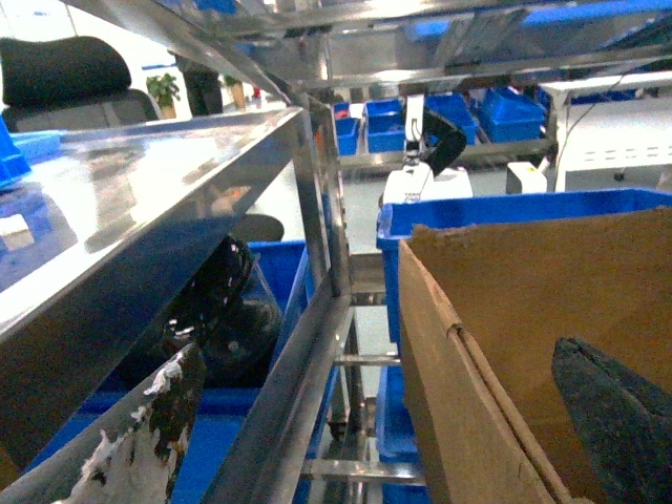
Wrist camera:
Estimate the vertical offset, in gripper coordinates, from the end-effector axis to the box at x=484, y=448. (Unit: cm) The gripper should go 8.2 centimeters down.
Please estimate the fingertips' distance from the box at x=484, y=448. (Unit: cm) I'd put it at 10.0 centimeters.
